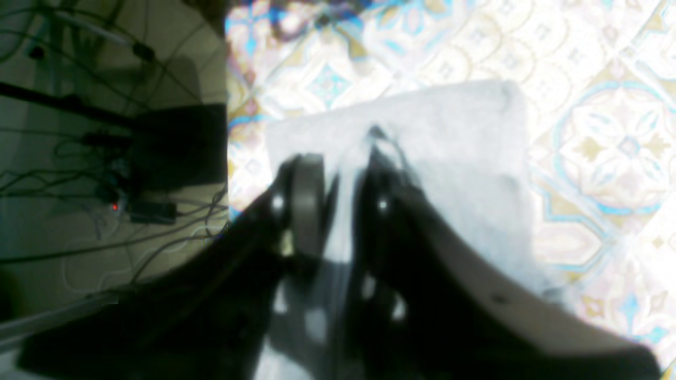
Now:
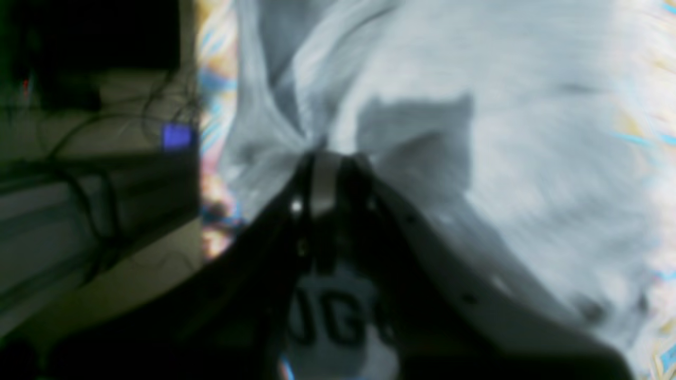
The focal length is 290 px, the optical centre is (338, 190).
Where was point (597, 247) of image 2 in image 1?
hidden
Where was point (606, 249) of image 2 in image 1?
hidden
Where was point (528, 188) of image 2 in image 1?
hidden
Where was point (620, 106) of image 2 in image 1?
[525, 201]
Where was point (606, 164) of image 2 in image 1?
[527, 247]
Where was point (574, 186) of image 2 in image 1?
[506, 267]
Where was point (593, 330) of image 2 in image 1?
out of view
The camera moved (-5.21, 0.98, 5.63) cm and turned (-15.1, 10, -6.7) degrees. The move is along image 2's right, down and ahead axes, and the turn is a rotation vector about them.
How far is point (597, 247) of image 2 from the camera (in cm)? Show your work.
In image 1: hidden, so can't triangulate
Depth ≈ 15.1 cm
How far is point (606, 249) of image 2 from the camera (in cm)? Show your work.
In image 1: hidden, so can't triangulate
Depth ≈ 15.1 cm
